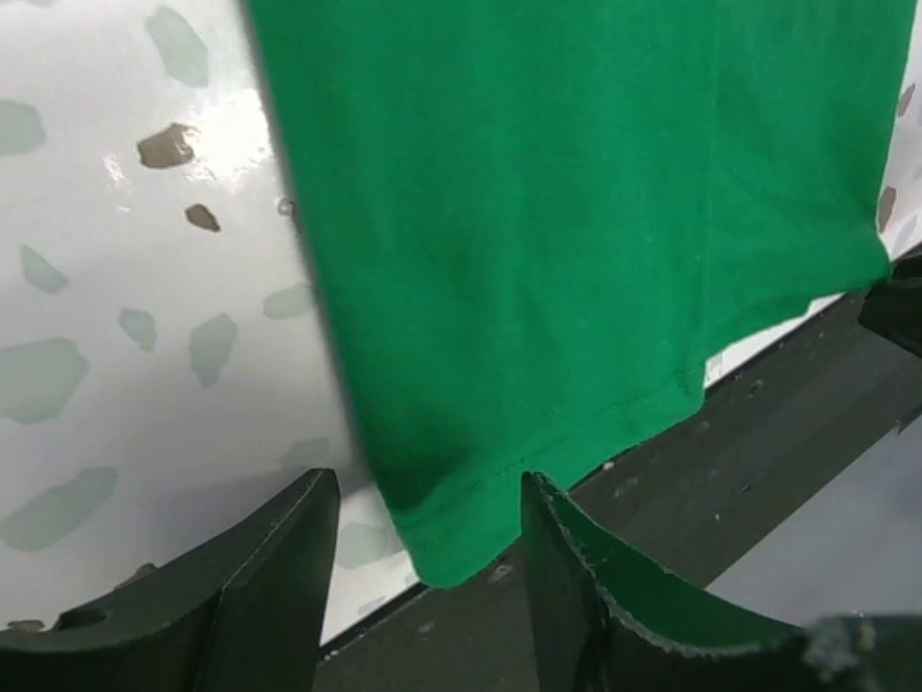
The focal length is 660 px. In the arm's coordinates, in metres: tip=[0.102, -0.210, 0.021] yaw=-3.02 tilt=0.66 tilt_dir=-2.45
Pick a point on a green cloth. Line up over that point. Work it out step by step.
Green cloth: at (581, 173)
Spot straight below the gripper: (405, 460)
Error right in the image ≈ 0.048 m
Error up in the image ≈ 0.062 m
Image right, in the arm's axes = (cos(yaw), sin(yaw)) = (cos(-3.02), sin(-3.02)) = (-0.993, -0.121)
Image up, in the arm's axes = (-sin(yaw), cos(yaw)) = (0.121, -0.993)
Move = error right * image right + error up * image up = 0.048 * (-0.993, -0.121) + 0.062 * (0.121, -0.993) = (-0.040, -0.067) m
Target = tip + move = (0.102, -0.210) + (-0.040, -0.067) = (0.062, -0.277) m
Length of the move = sqrt((-0.040)^2 + (-0.067)^2) = 0.078 m
Already lined up (within 0.02 m)? 0.078 >= 0.02, so no
